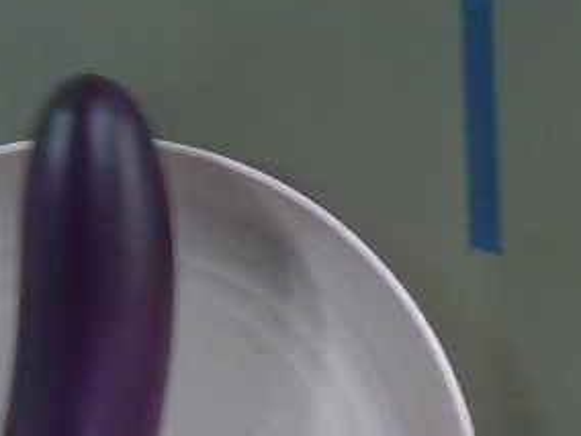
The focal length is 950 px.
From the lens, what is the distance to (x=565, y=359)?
27.6cm

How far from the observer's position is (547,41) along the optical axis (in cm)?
29.2

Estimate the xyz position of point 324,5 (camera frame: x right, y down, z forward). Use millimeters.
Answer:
(11, -66, 305)

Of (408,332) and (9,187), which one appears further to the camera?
(9,187)

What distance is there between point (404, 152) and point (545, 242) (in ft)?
0.167

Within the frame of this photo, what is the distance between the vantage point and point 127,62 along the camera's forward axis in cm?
31.2

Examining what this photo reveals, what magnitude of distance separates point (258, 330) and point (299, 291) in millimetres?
18

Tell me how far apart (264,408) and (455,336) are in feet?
0.201

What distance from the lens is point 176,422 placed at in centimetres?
28.7

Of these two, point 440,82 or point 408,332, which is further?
point 440,82

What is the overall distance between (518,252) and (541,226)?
0.011 m

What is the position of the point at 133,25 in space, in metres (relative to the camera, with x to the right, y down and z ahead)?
(-0.049, -0.060, 0.313)

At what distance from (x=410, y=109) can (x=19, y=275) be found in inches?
5.10

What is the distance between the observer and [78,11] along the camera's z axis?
31.7 centimetres

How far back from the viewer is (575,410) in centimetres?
27.3

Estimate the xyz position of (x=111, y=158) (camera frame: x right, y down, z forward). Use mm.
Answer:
(-52, -17, 288)

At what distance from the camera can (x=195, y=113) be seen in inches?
12.03

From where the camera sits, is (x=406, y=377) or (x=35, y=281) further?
(x=35, y=281)

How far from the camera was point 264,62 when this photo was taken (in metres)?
0.305

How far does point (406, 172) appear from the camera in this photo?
0.958 ft
